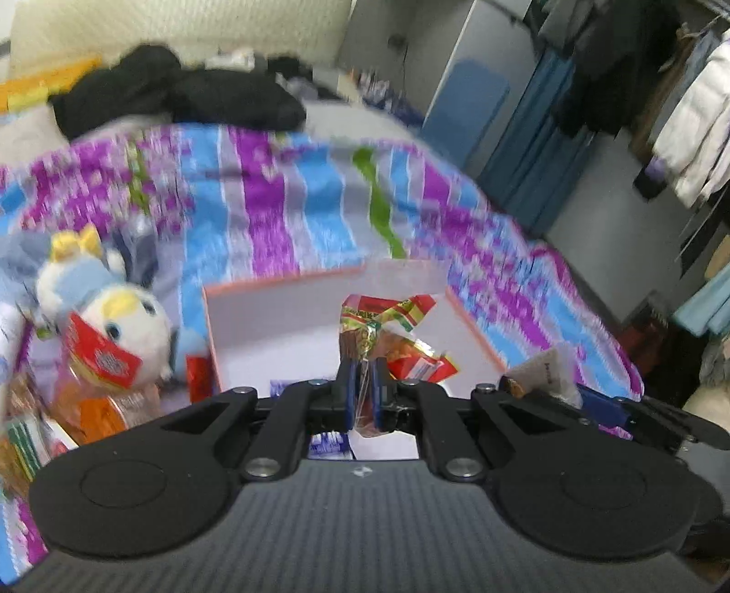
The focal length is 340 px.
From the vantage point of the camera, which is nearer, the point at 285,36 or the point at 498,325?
the point at 498,325

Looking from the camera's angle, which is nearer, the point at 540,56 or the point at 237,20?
the point at 237,20

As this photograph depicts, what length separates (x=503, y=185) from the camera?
222.6 cm

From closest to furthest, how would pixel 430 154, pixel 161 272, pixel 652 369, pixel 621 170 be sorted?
pixel 161 272, pixel 430 154, pixel 652 369, pixel 621 170

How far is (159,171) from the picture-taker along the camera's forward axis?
0.473 meters

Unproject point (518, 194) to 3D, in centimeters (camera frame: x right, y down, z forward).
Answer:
(105.6, -63.5, 211.4)

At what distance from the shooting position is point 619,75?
30.40 inches

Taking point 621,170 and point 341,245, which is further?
point 621,170

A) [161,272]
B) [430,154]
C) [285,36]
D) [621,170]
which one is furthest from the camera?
[621,170]

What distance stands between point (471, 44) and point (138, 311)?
188.8 cm

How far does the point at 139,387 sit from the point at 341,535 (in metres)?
0.354

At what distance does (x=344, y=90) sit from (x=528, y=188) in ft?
4.624

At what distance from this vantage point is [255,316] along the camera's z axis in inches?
16.06

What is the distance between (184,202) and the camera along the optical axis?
0.498m

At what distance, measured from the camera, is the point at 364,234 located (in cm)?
68.2

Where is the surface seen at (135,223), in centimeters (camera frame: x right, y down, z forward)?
(-33.3, -9.2, 41.0)

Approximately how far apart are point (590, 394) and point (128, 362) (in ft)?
1.336

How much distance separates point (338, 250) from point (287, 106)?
1.376 feet

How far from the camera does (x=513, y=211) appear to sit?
2189mm

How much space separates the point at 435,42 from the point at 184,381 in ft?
6.394

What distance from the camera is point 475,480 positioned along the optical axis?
0.182 feet

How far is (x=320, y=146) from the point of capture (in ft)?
2.137

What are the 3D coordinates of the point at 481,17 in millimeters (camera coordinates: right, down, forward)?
(607, -1400, 1282)
